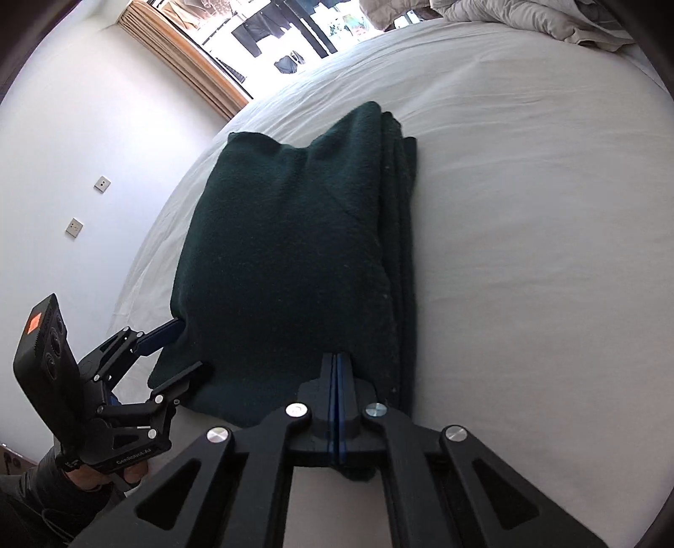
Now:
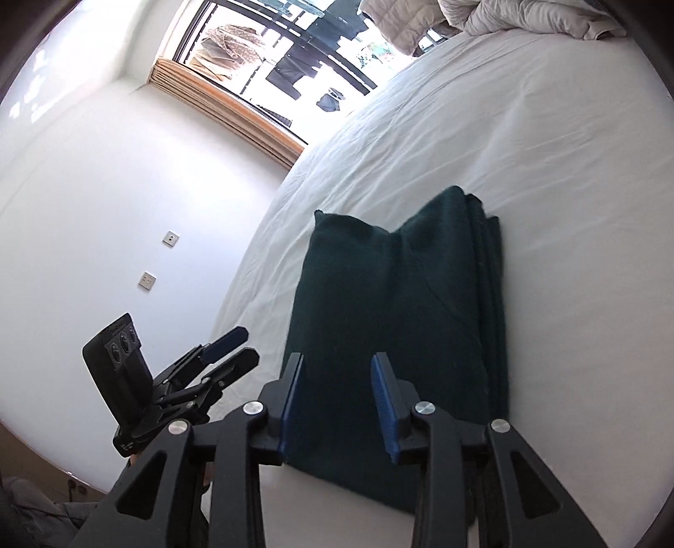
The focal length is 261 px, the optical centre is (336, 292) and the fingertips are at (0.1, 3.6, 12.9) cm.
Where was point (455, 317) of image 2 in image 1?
[352, 216]
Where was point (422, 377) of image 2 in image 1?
[311, 283]
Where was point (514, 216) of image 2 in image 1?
[436, 142]
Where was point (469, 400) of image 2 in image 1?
[365, 309]
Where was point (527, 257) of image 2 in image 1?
[444, 175]
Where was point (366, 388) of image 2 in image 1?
[250, 305]
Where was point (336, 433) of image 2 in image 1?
[219, 359]
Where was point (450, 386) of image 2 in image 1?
[343, 293]
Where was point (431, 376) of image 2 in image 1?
[322, 282]
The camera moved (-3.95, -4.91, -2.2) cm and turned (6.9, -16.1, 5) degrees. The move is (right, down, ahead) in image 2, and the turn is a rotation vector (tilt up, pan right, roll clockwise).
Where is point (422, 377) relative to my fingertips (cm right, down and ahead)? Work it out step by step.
Match in image 1: (311, 283)
Lens distortion: too large to triangulate
Depth by eye ≈ 15.2 cm
Right of the camera ≈ 5.4 cm
Down from the camera ≈ 5.4 cm
Offset = (right, down, depth) - fingertips = (5.4, 5.4, 15.2) - (0.1, 3.6, 12.9) = (5.3, 1.8, 2.3) cm
Between the fingers? no
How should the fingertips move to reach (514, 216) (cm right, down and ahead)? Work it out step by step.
Match in image 1: (436, 142)
Lens distortion: too large to triangulate
Depth by eye ≈ 20.0 cm
Right of the camera ≈ 17.1 cm
Down from the camera ≈ -7.3 cm
Offset = (right, down, depth) - fingertips = (17.1, -7.3, 20.0) - (0.1, 3.6, 12.9) = (17.0, -10.9, 7.1) cm
Between the fingers? no
